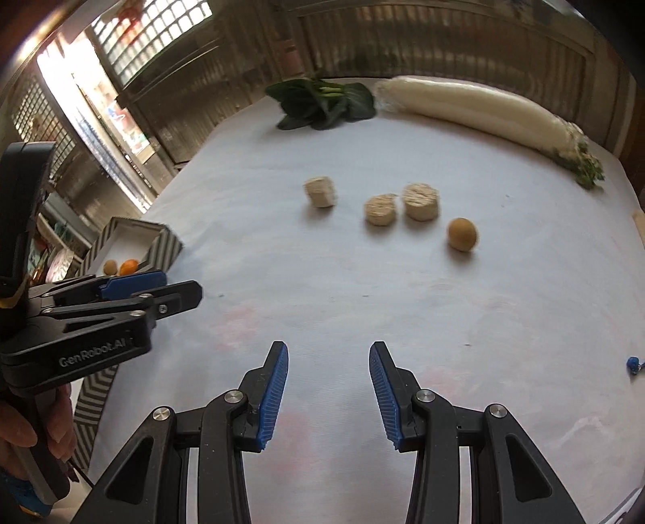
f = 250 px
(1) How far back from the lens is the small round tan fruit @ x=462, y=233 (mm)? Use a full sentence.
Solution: The z-distance from the camera to the small round tan fruit @ x=462, y=233 is 155 mm.
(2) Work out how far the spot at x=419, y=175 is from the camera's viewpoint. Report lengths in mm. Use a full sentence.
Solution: Looking through the camera, the spot at x=419, y=175 is about 216 mm away.
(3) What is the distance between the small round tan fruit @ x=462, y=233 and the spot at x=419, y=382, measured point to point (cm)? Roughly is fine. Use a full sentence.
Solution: The straight-line distance between the small round tan fruit @ x=462, y=233 and the spot at x=419, y=382 is 11 cm.
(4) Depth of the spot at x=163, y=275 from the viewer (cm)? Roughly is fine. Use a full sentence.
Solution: Relative to the camera, the spot at x=163, y=275 sits at a depth of 17 cm.
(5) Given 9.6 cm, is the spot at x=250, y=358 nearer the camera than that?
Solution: No
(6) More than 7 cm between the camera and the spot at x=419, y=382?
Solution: Yes
